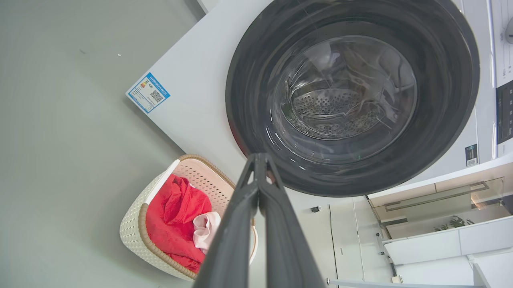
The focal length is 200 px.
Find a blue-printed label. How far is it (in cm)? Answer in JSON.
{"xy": [148, 93], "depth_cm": 49.4}
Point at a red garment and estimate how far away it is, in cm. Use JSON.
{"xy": [180, 202], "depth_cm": 47.1}
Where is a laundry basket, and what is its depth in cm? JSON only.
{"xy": [191, 167], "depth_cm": 48.7}
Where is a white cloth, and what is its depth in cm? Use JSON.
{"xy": [207, 221], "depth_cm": 50.9}
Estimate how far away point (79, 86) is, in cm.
44.4
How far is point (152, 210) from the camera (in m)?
0.416
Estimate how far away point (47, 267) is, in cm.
28.8
